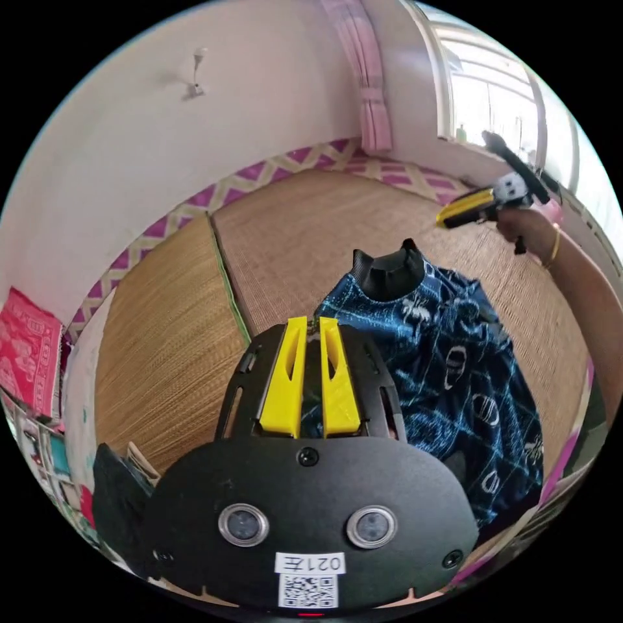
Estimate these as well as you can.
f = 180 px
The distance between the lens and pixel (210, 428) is five hundred thirty-four millimetres.
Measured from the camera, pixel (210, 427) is five hundred thirty-five millimetres away.
